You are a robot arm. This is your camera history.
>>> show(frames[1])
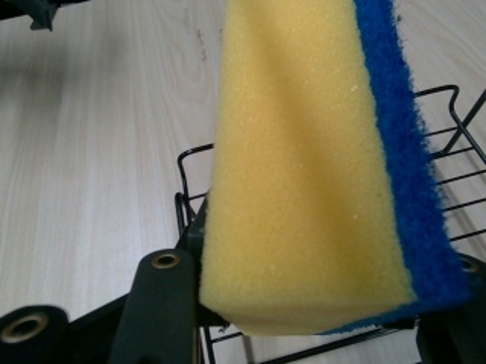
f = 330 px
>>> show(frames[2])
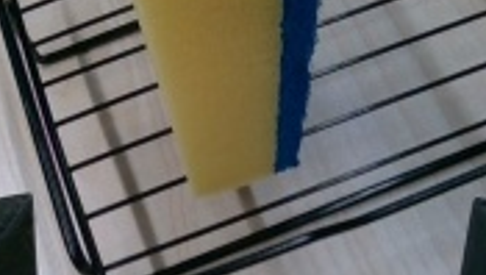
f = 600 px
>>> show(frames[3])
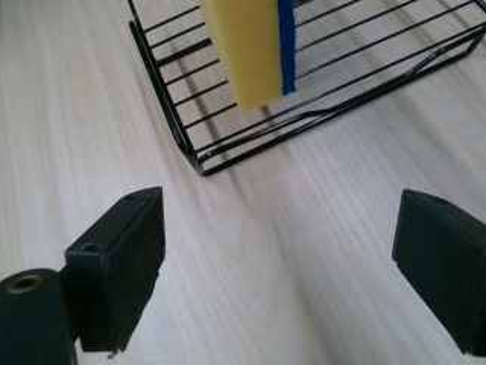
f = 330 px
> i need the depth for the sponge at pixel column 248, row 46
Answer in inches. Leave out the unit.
5.8
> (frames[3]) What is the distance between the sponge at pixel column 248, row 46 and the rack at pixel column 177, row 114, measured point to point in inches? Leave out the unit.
2.5
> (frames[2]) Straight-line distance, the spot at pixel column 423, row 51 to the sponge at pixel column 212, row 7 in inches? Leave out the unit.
6.1
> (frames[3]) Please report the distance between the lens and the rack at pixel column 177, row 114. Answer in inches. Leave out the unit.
7.5
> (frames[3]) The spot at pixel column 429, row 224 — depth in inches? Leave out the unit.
3.3
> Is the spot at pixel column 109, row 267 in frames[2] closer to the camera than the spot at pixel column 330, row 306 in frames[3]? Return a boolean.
false
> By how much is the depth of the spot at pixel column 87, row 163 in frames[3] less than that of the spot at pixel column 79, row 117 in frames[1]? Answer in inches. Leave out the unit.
3.4
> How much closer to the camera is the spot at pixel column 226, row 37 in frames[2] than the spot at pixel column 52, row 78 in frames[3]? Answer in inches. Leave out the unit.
6.0
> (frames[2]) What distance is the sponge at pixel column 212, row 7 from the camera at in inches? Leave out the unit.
4.2
